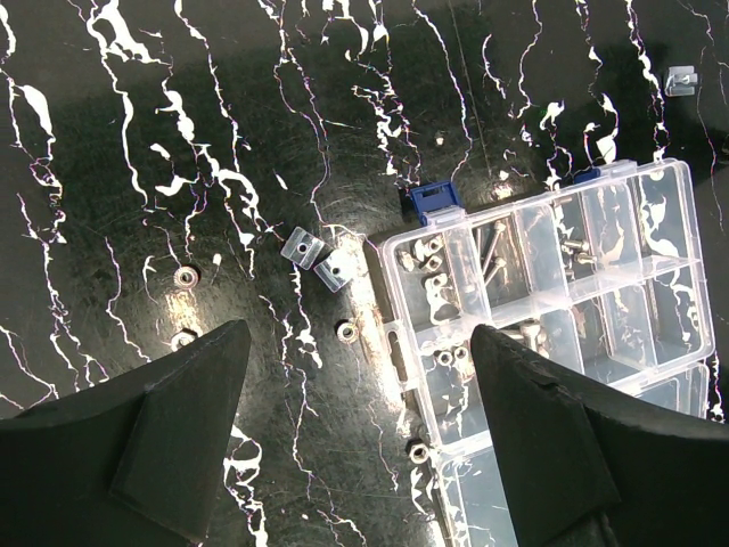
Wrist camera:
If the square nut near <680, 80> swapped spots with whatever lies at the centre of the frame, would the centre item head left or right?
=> right
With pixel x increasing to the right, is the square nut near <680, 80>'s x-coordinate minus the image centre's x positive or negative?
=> positive
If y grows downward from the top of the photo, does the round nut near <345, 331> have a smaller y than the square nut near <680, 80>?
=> no
